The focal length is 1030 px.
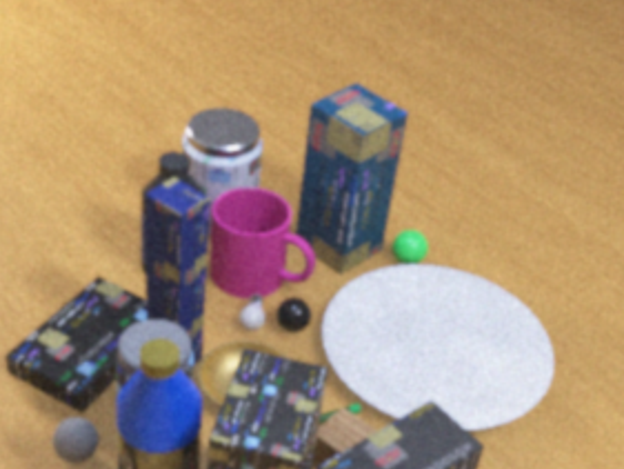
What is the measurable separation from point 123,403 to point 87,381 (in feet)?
0.57

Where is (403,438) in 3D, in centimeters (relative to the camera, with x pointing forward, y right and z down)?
(86.8, 7.7, 17.3)

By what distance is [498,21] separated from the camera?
165.0cm

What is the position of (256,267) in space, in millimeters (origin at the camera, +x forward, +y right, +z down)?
(1062, -57, 34)

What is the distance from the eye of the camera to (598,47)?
5.292 ft

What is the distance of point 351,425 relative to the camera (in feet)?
2.99

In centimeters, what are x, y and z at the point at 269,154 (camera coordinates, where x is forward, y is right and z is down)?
(130.1, -5.3, -10.0)

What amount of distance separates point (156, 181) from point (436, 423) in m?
0.37

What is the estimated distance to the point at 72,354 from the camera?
3.167 ft

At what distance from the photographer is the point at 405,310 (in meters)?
1.09

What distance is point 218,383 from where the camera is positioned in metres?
0.98

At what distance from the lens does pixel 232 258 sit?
105.8 cm

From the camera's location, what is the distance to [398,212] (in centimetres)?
123.4

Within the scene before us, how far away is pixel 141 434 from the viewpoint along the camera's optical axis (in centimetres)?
76.9
